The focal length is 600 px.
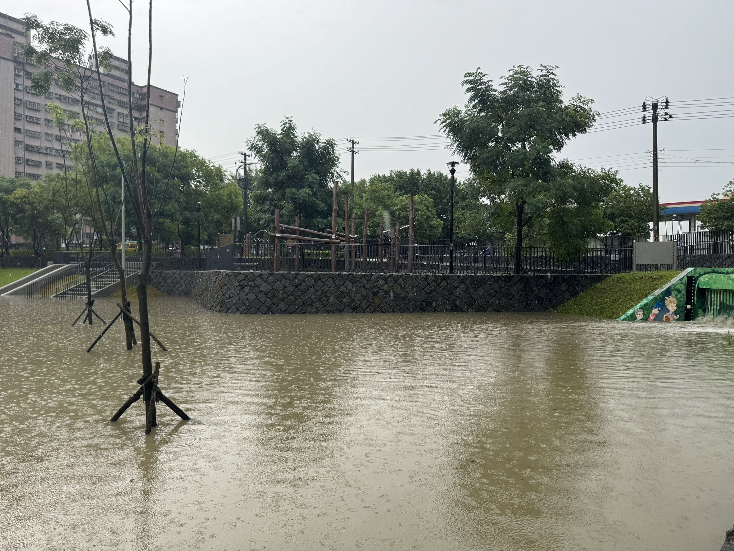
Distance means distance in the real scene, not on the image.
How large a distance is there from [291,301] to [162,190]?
1938 centimetres

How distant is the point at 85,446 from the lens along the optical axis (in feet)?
18.7

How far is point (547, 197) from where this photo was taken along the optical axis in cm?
2278

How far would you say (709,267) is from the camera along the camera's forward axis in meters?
21.2

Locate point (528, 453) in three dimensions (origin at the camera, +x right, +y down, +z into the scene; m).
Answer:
(1.49, 1.64, 5.52)

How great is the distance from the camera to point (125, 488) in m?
4.62

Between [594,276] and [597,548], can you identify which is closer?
[597,548]

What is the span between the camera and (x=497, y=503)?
14.3 feet

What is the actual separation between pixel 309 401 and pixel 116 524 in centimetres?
374

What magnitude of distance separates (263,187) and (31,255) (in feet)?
90.5

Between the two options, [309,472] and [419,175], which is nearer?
[309,472]

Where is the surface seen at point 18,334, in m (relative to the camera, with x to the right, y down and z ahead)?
(-8.71, 1.47, 15.00)

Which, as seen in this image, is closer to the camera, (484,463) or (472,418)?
(484,463)

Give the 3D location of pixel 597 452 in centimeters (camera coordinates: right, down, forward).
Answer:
(212, 163, 552)

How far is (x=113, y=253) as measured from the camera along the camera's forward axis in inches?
451

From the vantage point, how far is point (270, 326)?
55.3 feet

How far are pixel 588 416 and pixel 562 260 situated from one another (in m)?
19.0

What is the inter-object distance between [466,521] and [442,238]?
52655mm

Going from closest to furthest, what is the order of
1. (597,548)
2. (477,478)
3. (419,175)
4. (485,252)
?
(597,548)
(477,478)
(485,252)
(419,175)

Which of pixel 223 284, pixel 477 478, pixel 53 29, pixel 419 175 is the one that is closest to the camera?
pixel 477 478

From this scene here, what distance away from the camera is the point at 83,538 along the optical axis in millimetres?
3797

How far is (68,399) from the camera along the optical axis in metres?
7.74

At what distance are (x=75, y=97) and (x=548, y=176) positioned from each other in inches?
695
